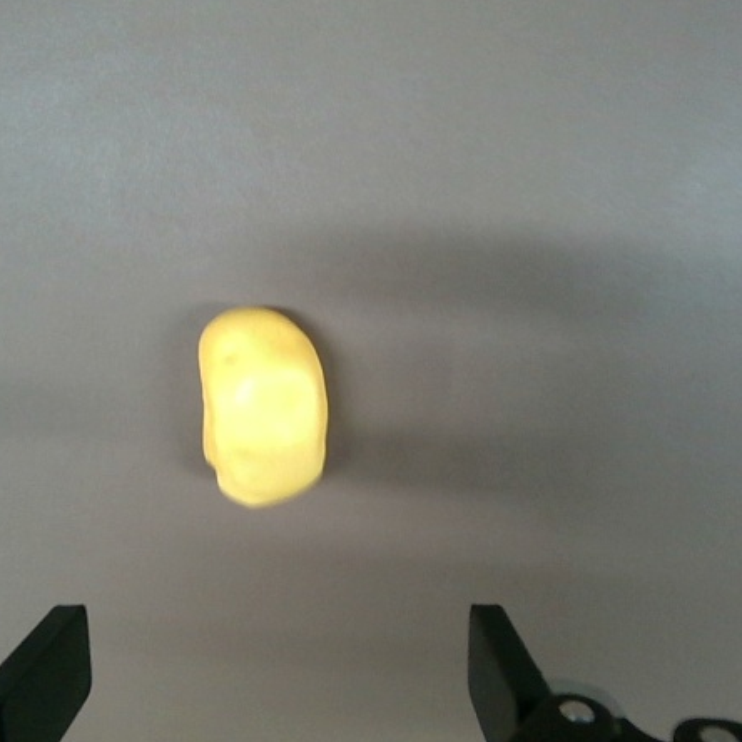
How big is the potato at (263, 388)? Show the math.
Real size ≈ 8.5 cm
Opposite edges: (259, 308), (270, 505)
Size in the image = √((270 − 259)² + (505 − 308)²) = 197 px
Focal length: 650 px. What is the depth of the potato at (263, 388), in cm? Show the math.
Depth = focal length × real size / size in the image = 650 × 8.5 / 197 = 28.0 cm
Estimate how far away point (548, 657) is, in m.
0.352
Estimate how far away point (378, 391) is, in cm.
31.0
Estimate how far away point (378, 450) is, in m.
0.319
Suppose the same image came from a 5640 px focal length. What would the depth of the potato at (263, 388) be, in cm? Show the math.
Depth = focal length × real size / size in the image = 5640 × 8.5 / 197 = 243.4 cm
